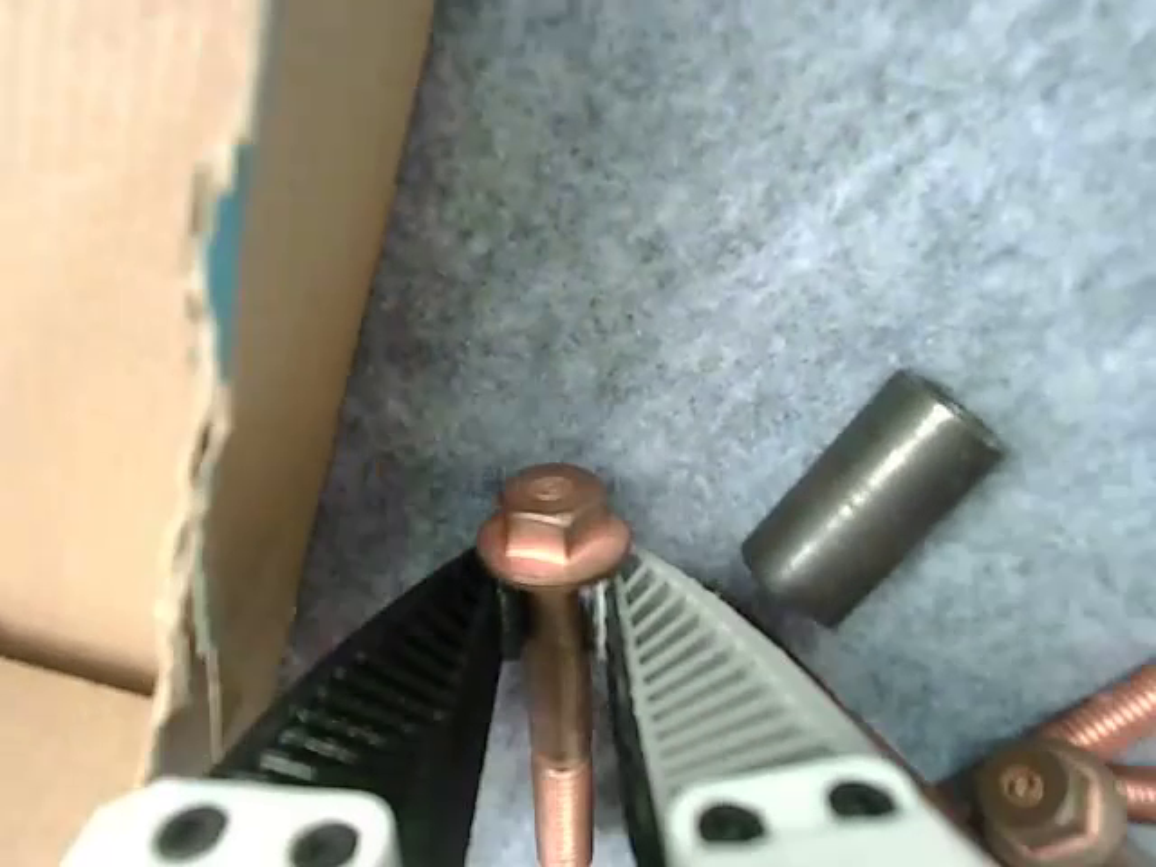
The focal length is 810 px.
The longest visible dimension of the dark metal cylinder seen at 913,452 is 3.4 centimetres.
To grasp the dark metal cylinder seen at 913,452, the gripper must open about 1.6 centimetres.
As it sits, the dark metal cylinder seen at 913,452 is 1.6 centimetres tall.
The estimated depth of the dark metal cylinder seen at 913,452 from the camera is 10.2 centimetres.
